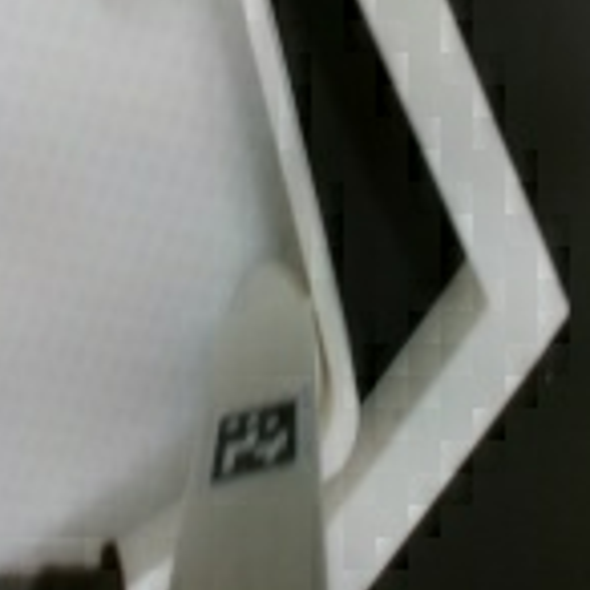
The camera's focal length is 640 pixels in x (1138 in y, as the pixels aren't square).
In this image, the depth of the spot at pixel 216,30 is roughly 9 inches.
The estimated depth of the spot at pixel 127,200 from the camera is 9 inches.
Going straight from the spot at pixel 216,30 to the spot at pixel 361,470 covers 4 inches.
